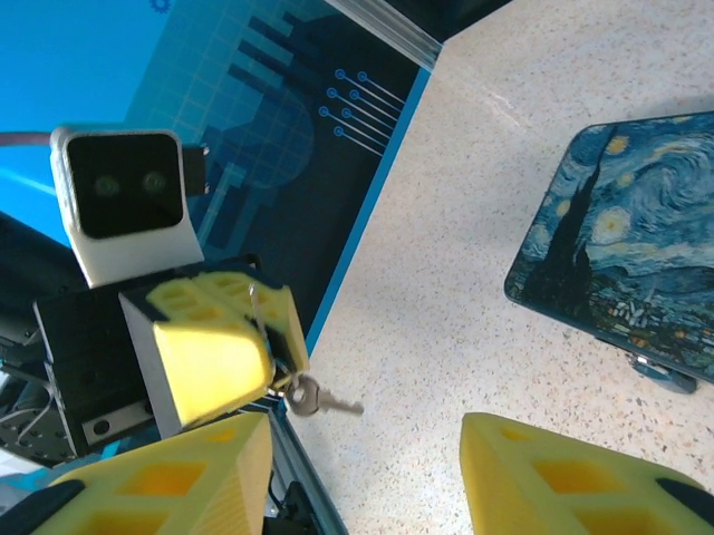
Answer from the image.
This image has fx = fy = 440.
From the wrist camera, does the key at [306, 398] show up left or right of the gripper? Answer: Left.
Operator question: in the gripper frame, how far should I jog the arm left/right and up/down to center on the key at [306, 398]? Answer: 1.9 centimetres left, then 3.2 centimetres down.
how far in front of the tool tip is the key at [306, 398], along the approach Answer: 4.6 centimetres.
